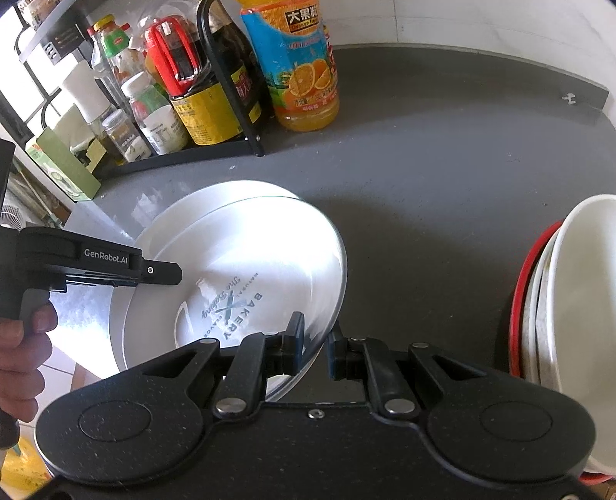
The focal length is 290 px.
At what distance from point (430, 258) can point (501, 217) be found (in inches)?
3.28

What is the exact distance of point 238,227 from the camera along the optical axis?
0.202 m

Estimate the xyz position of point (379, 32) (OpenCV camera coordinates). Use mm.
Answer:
(90, -322, 312)

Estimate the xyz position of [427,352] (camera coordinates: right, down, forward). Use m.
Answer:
(0.035, 0.030, 0.081)

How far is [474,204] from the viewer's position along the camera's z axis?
0.769 feet

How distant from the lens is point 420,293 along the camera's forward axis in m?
0.210

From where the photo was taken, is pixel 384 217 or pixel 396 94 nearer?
pixel 384 217

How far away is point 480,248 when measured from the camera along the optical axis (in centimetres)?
21.2

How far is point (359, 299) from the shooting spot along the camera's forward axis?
223 millimetres

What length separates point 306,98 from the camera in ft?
0.919

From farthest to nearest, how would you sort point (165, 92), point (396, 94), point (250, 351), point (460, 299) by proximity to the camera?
point (396, 94) > point (165, 92) > point (460, 299) > point (250, 351)

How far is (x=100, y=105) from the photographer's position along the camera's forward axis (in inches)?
11.60

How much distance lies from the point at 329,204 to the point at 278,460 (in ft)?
0.815

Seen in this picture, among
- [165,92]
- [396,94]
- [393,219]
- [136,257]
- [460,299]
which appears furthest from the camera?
[396,94]

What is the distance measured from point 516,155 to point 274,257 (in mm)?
283

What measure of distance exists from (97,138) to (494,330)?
22.26 inches

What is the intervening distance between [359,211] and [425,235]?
0.066 meters

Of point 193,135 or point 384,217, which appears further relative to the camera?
point 193,135

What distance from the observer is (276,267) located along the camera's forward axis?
19.0 cm

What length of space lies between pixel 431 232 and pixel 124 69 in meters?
0.434

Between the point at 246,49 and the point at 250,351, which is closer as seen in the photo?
the point at 250,351

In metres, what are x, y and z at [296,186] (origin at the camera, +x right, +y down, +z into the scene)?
(-0.021, -0.072, 0.291)

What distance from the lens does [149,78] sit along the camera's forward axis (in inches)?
10.53
